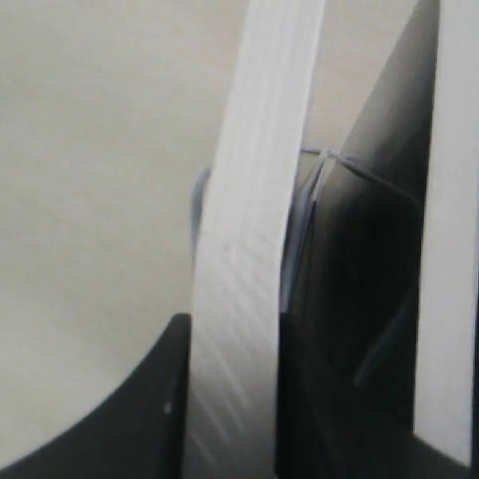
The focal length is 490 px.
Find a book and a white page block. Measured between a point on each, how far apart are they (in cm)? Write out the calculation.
Book: pixel (257, 150), depth ≈ 9.7 cm
White page block: pixel (242, 249), depth ≈ 9.2 cm
Gap across the image ≈ 2.0 cm
Depth gap = 9.7 - 9.2 = 0.5 cm
Straight-line distance = √(gap across the image² + depth gap²) = √(2.0² + 0.5²) = 2.1 cm
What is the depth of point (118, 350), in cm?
30.4
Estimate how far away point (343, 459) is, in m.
0.062
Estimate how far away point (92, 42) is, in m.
0.371
